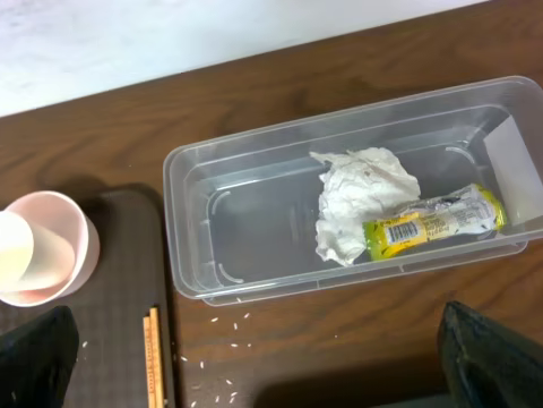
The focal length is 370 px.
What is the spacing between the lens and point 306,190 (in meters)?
0.402

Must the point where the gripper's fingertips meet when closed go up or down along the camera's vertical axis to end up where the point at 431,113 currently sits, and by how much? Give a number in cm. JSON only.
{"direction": "up", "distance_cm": 11.6}

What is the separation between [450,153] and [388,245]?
135 millimetres

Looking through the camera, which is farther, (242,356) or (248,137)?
(242,356)

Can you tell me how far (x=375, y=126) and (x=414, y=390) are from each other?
0.805 feet

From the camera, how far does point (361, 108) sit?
32.3 centimetres

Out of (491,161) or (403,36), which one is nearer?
(491,161)

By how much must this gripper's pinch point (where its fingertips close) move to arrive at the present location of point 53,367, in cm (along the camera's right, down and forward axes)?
(-4.5, 0.4, -1.2)

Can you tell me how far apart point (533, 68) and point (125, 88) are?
48.6cm

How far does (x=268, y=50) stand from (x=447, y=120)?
23.2 centimetres

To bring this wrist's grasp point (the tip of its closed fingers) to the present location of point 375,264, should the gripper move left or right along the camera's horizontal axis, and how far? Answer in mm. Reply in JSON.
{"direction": "right", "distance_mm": 95}

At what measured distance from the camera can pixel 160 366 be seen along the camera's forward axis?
0.360 metres

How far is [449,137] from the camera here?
0.390 metres

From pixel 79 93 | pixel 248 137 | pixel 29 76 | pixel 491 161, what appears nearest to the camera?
pixel 248 137

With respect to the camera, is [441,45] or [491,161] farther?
[441,45]

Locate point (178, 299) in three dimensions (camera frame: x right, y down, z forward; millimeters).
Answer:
(-100, 102, 385)

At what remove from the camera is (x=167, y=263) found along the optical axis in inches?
15.57

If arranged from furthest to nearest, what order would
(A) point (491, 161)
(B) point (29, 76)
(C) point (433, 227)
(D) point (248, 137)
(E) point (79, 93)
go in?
(E) point (79, 93) > (B) point (29, 76) > (A) point (491, 161) > (C) point (433, 227) > (D) point (248, 137)

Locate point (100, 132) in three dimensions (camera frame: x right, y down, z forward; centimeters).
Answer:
(-21.9, -9.2, 45.4)

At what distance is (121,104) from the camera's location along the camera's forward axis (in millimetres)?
463

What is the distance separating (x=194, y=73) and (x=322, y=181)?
0.223 metres

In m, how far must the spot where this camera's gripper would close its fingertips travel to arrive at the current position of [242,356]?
0.294

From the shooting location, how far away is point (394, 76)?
0.437 metres

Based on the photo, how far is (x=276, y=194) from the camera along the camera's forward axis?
0.405 meters

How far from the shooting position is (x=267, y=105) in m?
0.442

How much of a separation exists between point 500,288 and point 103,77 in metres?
0.499

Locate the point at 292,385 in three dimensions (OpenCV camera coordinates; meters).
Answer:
(0.020, 0.174, 0.353)
